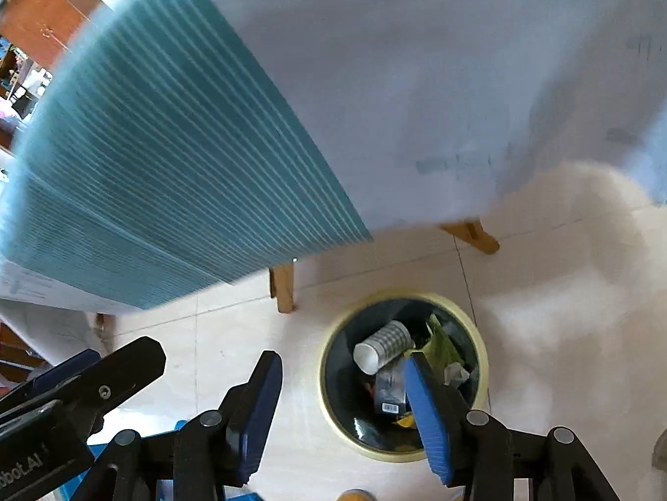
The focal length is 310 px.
Operator: What's the biggest dimension of the cup @ (381, 347)? Reply in plain English.
Robot: 102 mm end to end.
Operator: Please identify which of the cup @ (381, 347) and the bin @ (478, 342) is nearest the camera. Reply in plain English.
Robot: the bin
Operator: What gripper opening do I need for the cup @ (381, 347)? Reply in plain English.
Robot: Just about 53 mm.
